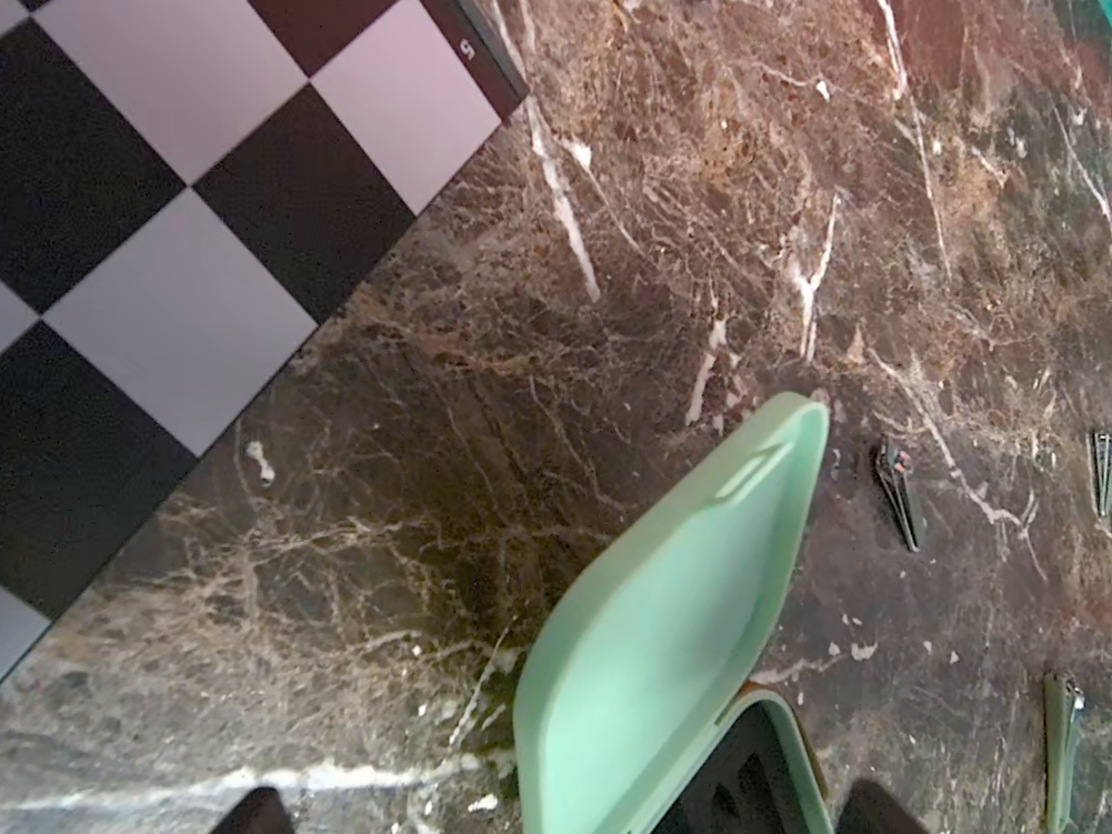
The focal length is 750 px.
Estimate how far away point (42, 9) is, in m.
0.118
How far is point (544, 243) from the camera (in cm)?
21.6
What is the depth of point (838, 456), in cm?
30.8
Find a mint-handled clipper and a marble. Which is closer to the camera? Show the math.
Mint-handled clipper: pixel (1062, 693), depth ≈ 43.3 cm
Marble: pixel (840, 184), depth ≈ 31.5 cm
Compare the depths: 31.5 < 43.3
Closer: marble
